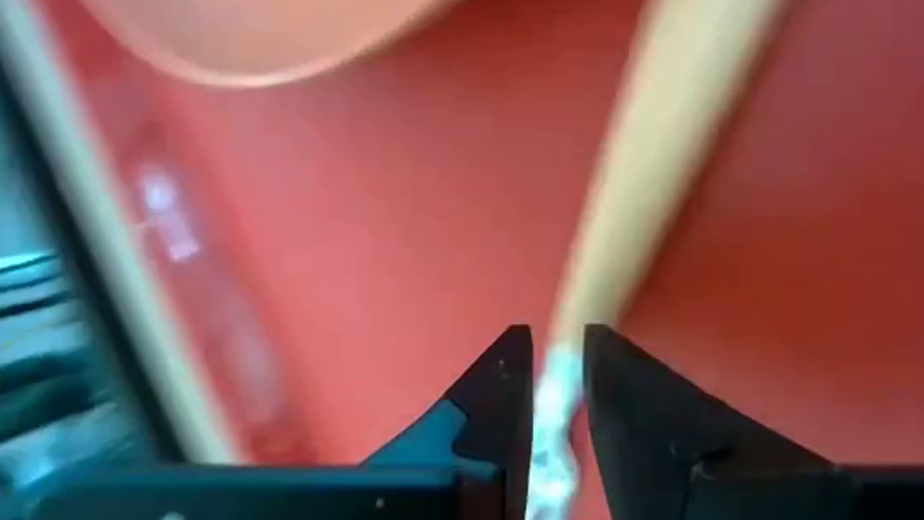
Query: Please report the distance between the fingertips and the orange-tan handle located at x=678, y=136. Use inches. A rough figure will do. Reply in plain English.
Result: The distance from the fingertips to the orange-tan handle located at x=678, y=136 is 2in.
